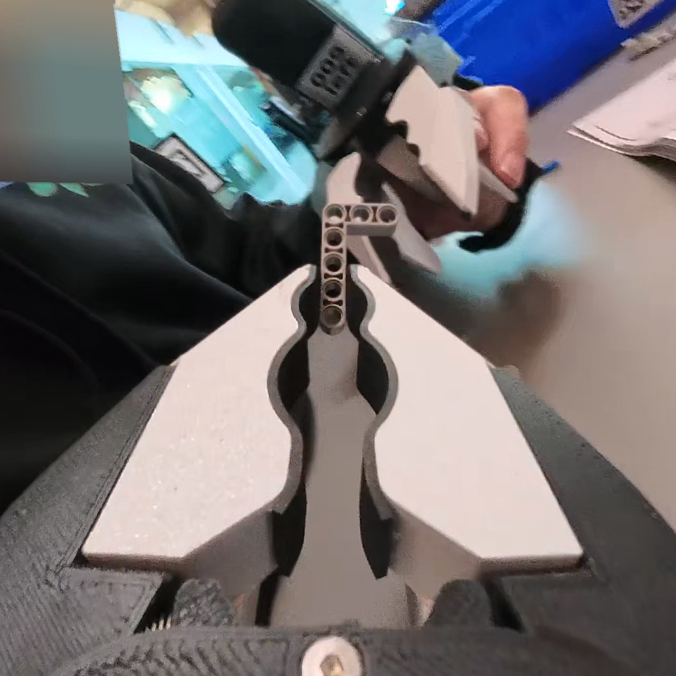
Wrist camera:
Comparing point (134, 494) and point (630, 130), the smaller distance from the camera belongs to point (134, 494).
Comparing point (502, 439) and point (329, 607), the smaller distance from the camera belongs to point (502, 439).
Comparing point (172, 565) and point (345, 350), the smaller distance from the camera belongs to point (172, 565).
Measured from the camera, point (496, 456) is 7.8 centimeters away.
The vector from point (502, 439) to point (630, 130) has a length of 33.0 centimeters.
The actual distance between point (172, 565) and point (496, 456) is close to 4.7 centimeters.
